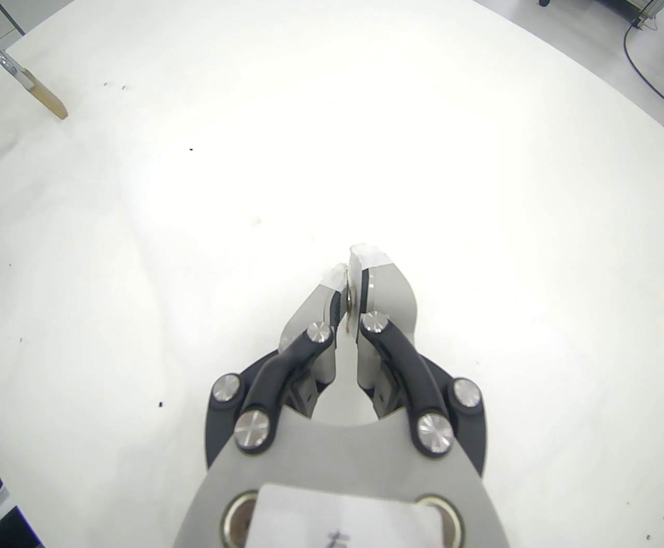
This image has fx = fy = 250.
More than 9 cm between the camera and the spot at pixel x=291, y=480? No
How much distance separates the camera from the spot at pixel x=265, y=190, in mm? 182 mm
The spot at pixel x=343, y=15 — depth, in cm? 24.3 cm
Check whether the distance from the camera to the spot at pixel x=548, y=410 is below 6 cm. No
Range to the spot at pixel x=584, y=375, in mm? 152 mm
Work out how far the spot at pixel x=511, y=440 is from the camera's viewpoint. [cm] 14.1 cm
